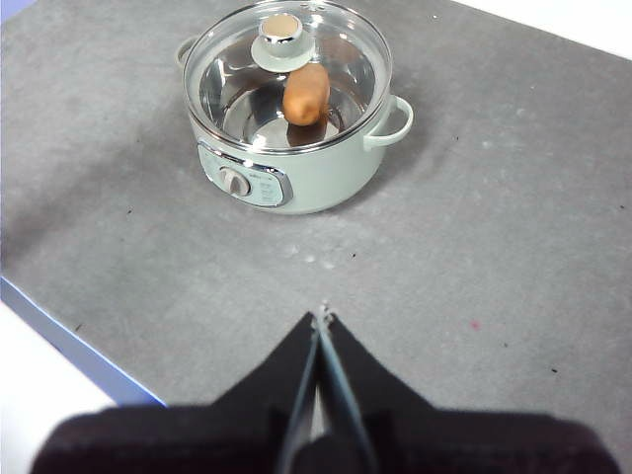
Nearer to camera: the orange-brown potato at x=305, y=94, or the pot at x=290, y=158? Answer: pot
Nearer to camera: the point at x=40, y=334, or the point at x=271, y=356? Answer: point at x=271, y=356
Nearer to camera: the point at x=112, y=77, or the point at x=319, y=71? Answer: point at x=319, y=71
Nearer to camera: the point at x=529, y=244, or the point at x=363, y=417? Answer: point at x=363, y=417
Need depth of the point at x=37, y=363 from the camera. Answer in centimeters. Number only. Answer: 49.1
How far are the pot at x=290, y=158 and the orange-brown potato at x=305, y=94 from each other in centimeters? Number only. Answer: 12.1
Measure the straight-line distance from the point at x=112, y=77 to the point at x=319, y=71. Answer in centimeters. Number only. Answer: 36.3
